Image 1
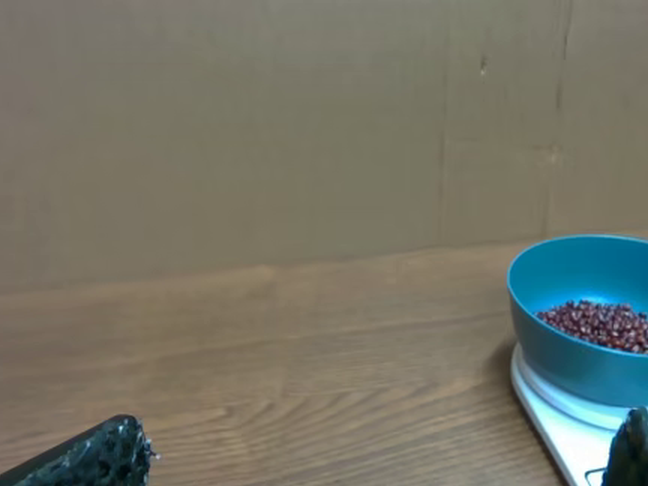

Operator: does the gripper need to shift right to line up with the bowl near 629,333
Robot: Yes.
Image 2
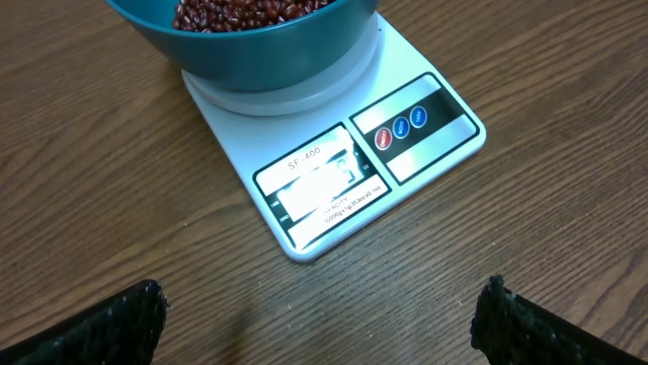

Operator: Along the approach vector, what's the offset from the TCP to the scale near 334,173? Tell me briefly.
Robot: The scale near 334,173 is 12 centimeters ahead.
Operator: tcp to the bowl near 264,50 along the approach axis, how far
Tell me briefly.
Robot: Still 9 centimeters.
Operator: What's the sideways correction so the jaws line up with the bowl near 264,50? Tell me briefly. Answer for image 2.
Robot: 3 centimeters left, more or less.
